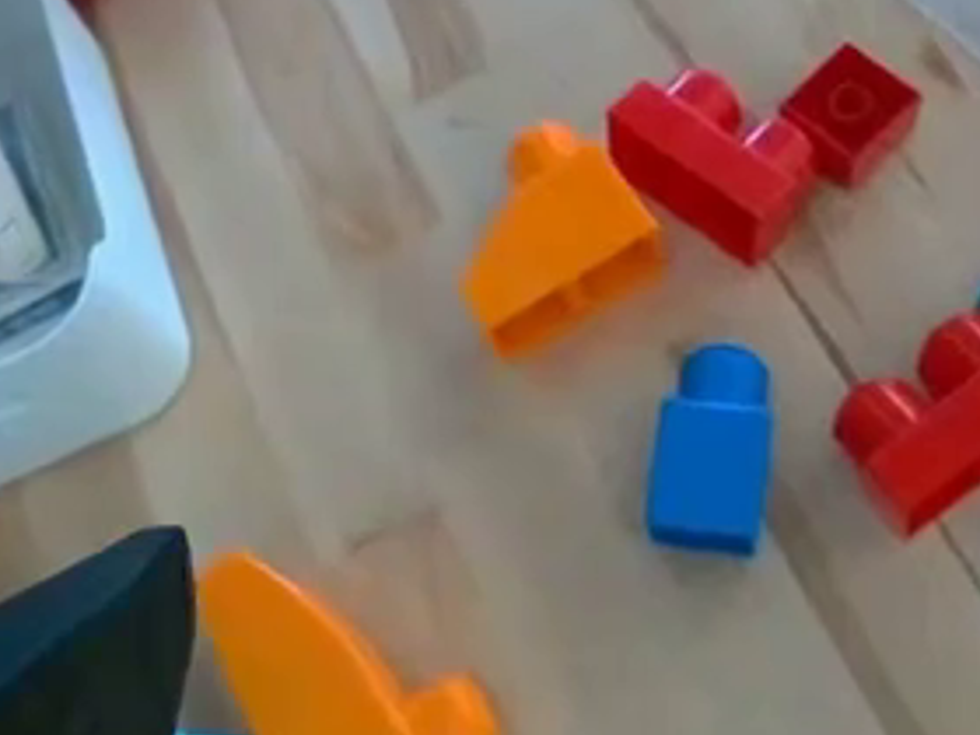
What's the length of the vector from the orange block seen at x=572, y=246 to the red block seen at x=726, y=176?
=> 2.0 in
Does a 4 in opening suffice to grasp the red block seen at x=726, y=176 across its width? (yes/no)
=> yes
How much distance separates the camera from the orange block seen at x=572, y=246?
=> 14.0 in
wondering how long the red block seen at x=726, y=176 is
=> 2.6 in
